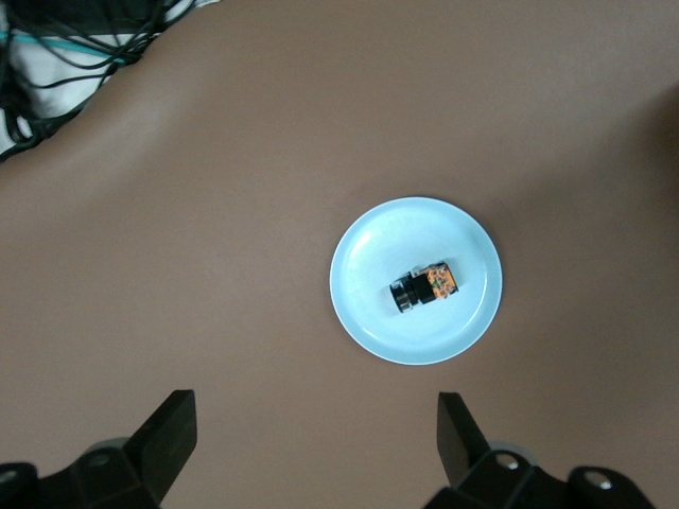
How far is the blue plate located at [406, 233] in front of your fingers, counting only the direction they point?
29.7cm
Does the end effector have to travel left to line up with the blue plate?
No
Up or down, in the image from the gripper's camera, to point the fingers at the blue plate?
Up
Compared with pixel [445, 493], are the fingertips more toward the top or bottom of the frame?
Top
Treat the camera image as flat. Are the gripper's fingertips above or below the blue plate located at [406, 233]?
Below
